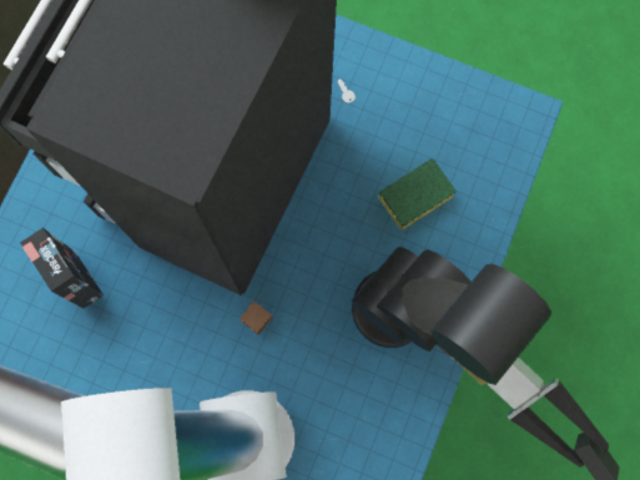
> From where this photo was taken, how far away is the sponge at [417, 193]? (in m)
~1.35 m
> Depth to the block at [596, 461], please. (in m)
~1.12 m
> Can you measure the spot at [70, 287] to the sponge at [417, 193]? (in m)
~0.53 m
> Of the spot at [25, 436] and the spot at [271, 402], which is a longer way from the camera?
The spot at [271, 402]
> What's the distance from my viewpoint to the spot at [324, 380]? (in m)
~1.32 m
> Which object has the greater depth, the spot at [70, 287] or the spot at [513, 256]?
The spot at [513, 256]
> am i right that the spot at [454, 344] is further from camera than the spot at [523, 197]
No
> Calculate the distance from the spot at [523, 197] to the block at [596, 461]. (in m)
~0.44 m
